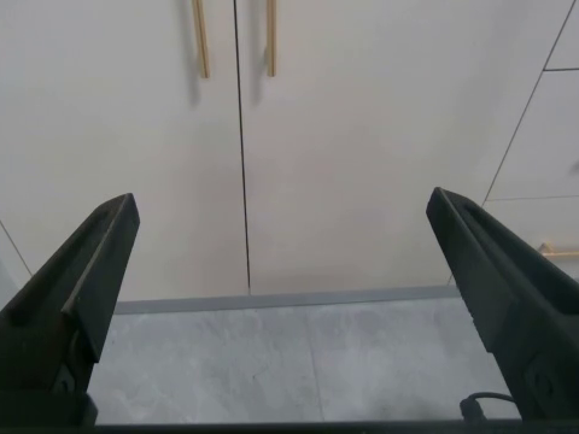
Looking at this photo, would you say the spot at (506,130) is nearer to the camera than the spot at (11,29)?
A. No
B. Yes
A
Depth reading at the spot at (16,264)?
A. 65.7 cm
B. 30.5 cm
A
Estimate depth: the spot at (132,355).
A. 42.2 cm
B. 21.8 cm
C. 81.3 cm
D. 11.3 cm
C
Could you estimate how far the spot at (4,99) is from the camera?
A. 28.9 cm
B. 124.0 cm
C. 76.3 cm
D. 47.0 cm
D
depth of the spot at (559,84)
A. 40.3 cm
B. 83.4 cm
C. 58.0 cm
C
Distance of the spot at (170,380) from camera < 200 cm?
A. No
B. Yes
B
